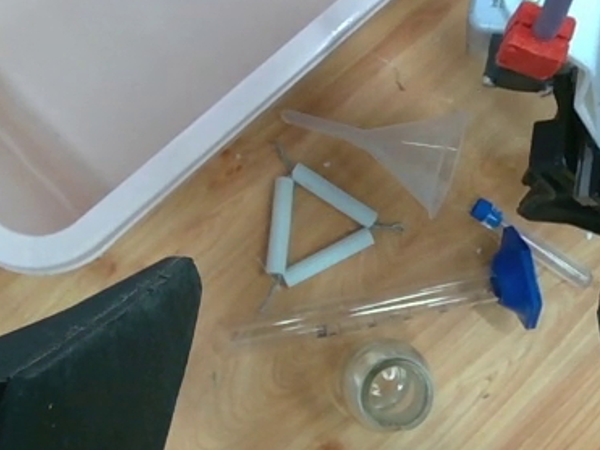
**Question:** Estimate the true distance between pixel (193,269) and the white triangle at (311,227). (in millimeters) Number only.
**Answer:** 253

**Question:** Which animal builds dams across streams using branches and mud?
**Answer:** The beaver

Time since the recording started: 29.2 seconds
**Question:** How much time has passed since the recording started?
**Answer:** 29.2 seconds have passed since the recording started.

**Question:** Of pixel (193,269) and pixel (408,212), is the latter farther from the camera? (yes/no)
**Answer:** yes

**Question:** How far away from the viewer does pixel (201,259) sit (millimeters)? Number only.
**Answer:** 403

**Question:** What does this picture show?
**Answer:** Several pieces of lab equipment, including a funnel, a clear cylinder with a blue base and a triangle of white tubes on wire, lie on a table next to a white bin.

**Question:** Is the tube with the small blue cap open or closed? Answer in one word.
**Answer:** Closed

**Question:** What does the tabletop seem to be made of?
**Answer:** Wood

**Question:** Which sits in front relative to the camera, pixel (81,237) or the graduated cylinder at (382,313)?
**Answer:** pixel (81,237)

